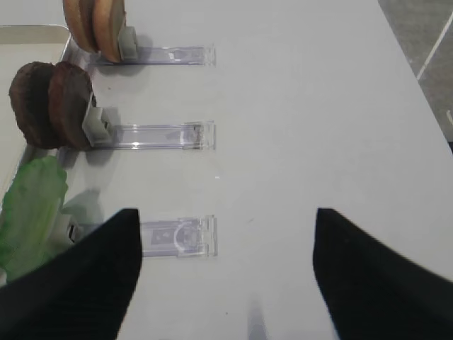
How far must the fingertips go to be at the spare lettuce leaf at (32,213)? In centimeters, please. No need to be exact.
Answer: 21 cm.
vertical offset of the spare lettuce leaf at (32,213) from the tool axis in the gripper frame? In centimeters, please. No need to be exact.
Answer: Down 7 cm.
